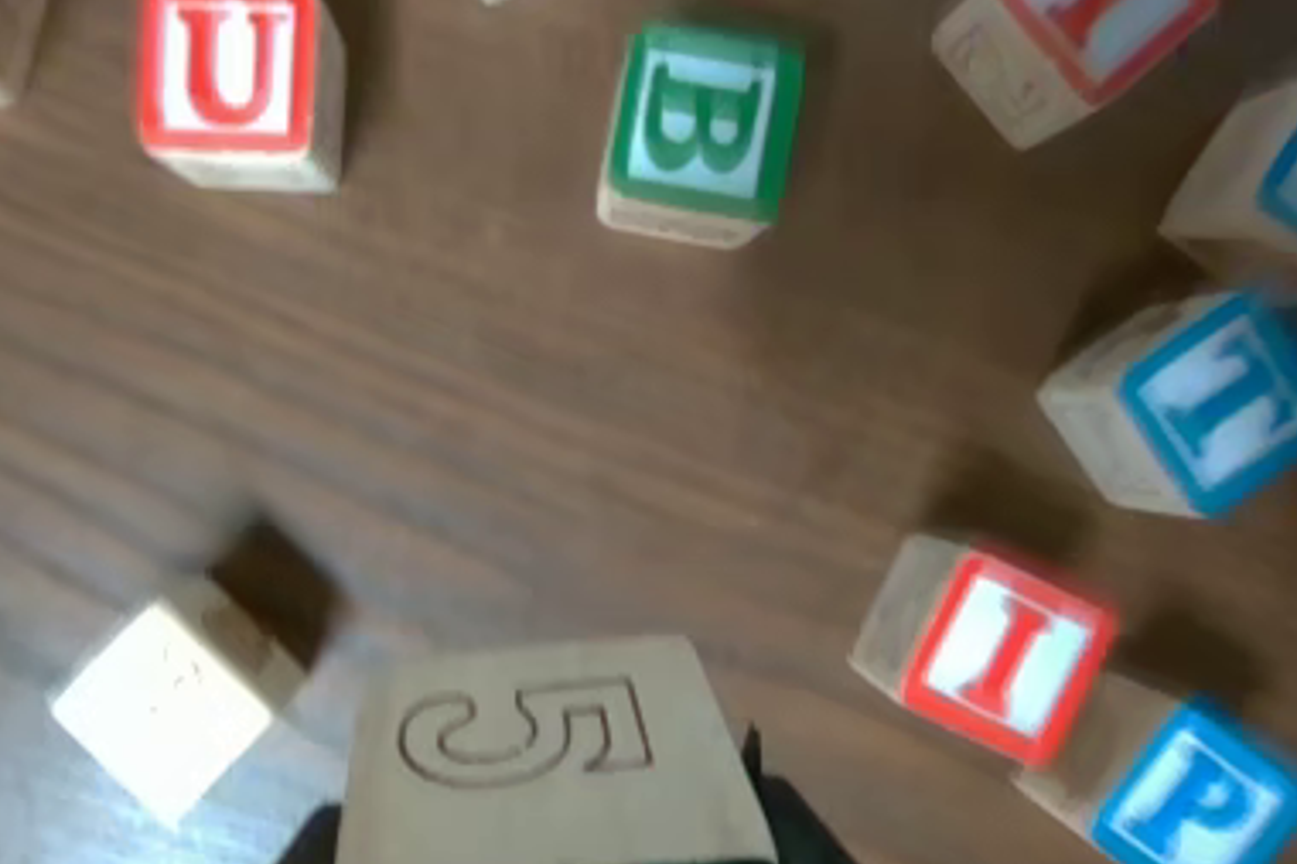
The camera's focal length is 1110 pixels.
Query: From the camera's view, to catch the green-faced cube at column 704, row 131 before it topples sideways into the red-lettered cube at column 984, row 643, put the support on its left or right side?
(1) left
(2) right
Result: (2) right
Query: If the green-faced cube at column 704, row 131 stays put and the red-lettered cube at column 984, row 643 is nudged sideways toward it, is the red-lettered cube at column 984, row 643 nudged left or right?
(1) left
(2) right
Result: (1) left
